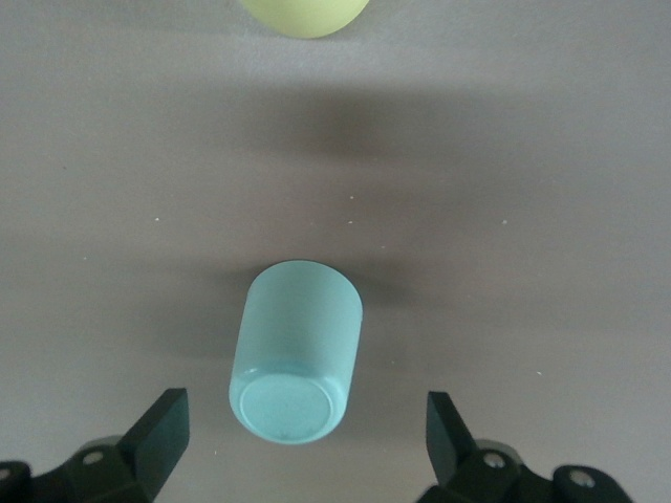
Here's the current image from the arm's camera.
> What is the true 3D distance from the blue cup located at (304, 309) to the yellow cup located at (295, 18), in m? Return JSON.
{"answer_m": 0.134}
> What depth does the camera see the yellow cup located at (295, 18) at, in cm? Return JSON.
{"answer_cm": 15.9}
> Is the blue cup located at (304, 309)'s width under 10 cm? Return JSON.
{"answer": true}
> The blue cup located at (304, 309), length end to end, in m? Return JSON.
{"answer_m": 0.101}
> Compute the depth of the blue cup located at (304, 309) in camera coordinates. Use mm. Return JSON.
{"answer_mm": 214}
